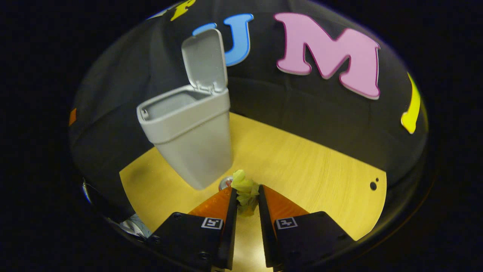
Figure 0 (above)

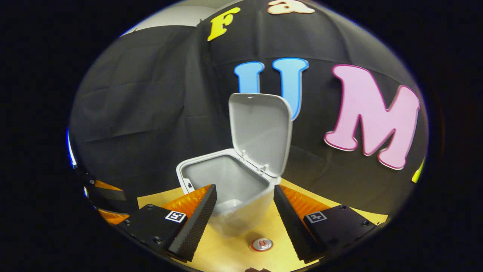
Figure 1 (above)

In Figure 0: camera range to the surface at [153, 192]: 34.2 cm
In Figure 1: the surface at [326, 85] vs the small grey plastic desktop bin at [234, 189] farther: the small grey plastic desktop bin at [234, 189]
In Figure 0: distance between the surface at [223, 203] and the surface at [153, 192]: 45.8 cm
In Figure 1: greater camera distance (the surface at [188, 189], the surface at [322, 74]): the surface at [322, 74]
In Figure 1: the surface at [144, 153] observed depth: 62.9 cm
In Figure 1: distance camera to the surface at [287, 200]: 10.2 cm
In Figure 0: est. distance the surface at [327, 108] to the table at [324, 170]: 27.5 cm
